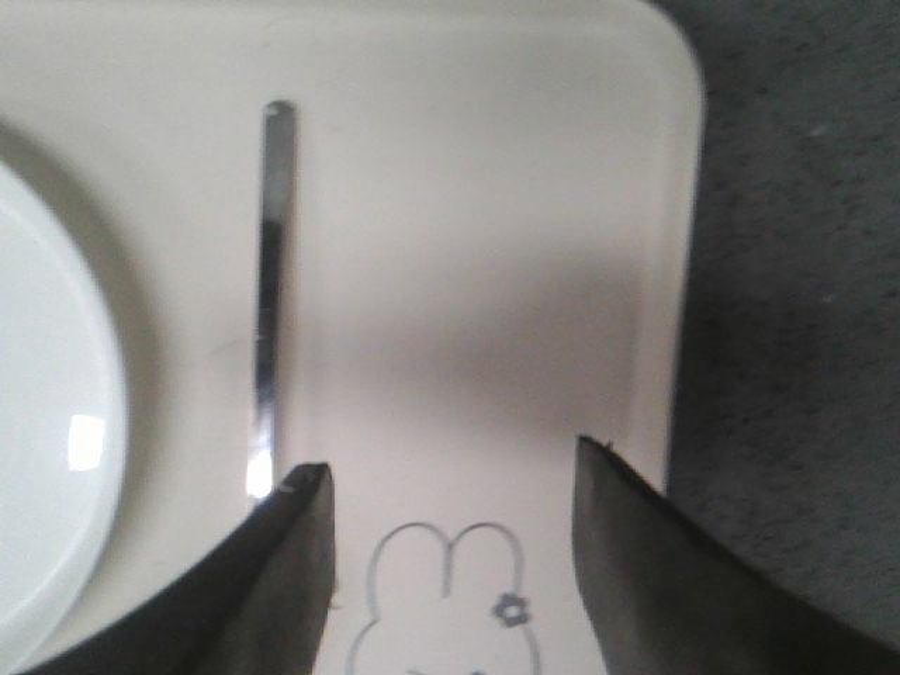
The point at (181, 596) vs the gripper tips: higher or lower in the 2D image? In the 2D image, the point at (181, 596) appears lower than the gripper tips.
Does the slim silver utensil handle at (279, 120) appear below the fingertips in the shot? No.
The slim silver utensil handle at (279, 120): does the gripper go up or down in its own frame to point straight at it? Move the gripper up.
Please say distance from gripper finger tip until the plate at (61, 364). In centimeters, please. Close to 15 cm.
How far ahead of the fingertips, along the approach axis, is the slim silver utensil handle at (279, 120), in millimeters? That'd be 119 mm.
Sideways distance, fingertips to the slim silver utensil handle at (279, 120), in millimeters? It comes to 54 mm to the left.
